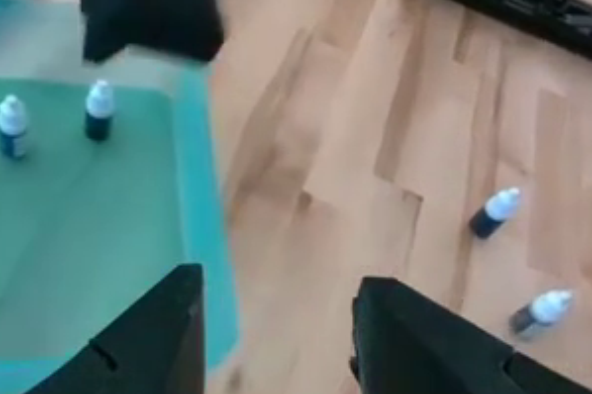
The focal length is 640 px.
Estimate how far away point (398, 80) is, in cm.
56.9
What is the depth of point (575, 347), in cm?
43.8
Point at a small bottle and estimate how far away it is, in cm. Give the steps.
Position in the image: (537, 315)
Edge pixels: (514, 331), (572, 293)
Apparent size = sqrt((572 - 514)**2 + (331 - 293)**2) = 69 px
Physical size ~ 4.7 cm
Depth = focal length * physical size / apparent size = 640 * 4.7 / 69 = 43.6 cm
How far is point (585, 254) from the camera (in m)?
0.49
